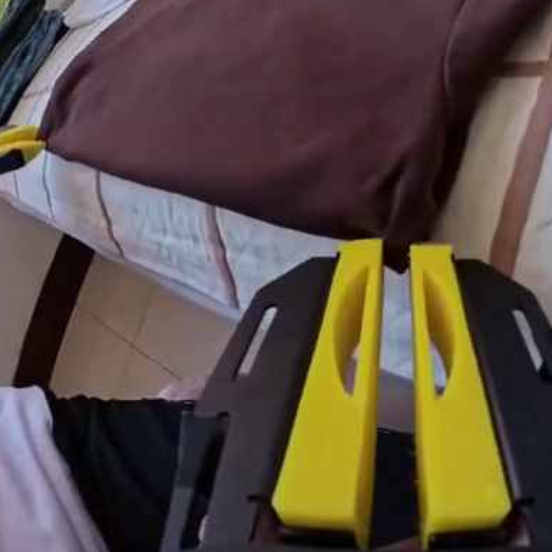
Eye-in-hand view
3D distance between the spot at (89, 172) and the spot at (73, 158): 24 mm
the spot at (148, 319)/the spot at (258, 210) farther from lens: the spot at (148, 319)
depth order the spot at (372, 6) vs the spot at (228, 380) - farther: the spot at (372, 6)
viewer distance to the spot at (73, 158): 409 mm
